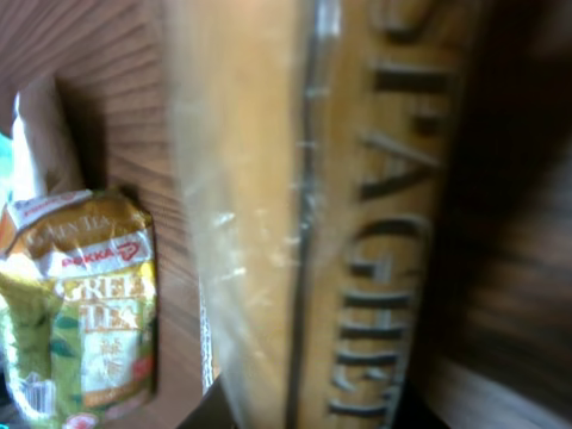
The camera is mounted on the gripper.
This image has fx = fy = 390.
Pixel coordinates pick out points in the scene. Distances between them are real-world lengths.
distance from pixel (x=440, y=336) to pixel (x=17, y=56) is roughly 31 centimetres
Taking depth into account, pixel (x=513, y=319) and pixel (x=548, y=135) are 4 centimetres apart.
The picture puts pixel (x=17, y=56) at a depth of 27 centimetres.
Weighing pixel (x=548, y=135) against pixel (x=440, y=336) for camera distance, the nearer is pixel (x=548, y=135).
